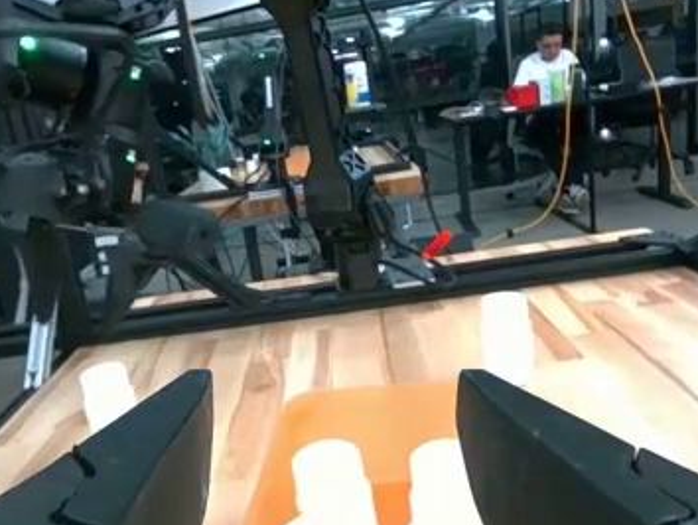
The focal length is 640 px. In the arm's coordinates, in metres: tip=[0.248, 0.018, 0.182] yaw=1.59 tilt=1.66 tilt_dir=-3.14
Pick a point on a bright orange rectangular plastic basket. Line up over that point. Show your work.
Bright orange rectangular plastic basket: at (391, 417)
Spot straight below the gripper: below the picture
Error right in the picture ≈ 0.026 m
Error up in the picture ≈ 0.278 m
Picture right, in the arm's axes = (cos(yaw), sin(yaw)) = (cos(1.59), sin(1.59)) = (-0.019, 1.000)
Picture up, in the arm's axes = (-sin(yaw), cos(yaw)) = (-1.000, -0.019)
Move = error right × picture right + error up × picture up = 0.026 × (-0.019, 1.000) + 0.278 × (-1.000, -0.019) = (-0.278, 0.021) m
Goal = tip + move = (0.248, 0.018) + (-0.278, 0.021) = (-0.030, 0.039) m
Length of the move = √((-0.278)² + 0.021²) = 0.279 m
Already lined up (within 0.02 m)? 0.279 ≥ 0.02, so no
